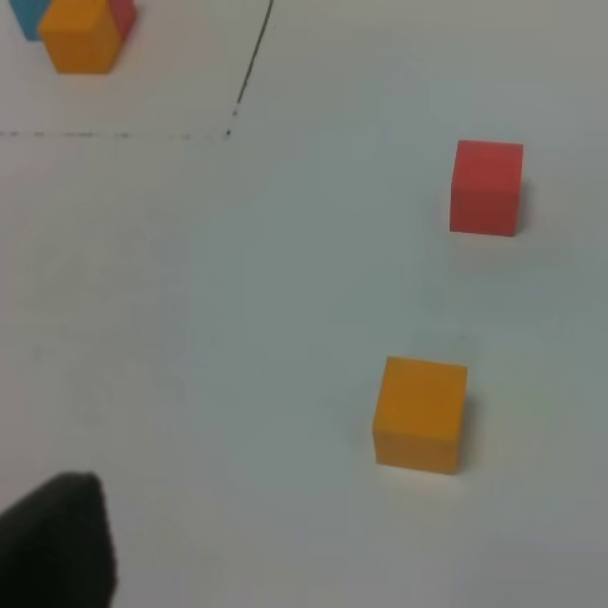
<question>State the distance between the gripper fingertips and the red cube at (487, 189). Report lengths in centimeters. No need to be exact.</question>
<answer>34 cm</answer>
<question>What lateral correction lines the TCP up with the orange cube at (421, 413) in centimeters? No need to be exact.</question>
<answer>right by 2 cm</answer>
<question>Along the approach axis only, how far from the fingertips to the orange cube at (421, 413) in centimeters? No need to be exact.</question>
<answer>21 cm</answer>
